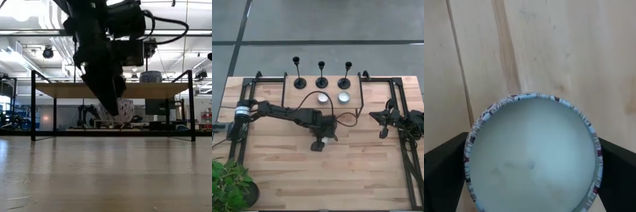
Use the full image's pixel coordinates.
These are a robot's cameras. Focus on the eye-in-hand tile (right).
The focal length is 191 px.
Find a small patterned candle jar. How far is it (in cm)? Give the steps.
Position in the image: (532, 156)
Edges: (463, 152), (601, 152)
Apparent span = 601 - 463 = 138 px
Actual span: about 6.0 cm
Distance = focal length * actual span / apparent span = 191 * 6.0 / 138 = 8.3 cm
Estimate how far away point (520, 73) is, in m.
0.158
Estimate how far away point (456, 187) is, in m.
0.085
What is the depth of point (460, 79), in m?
0.153
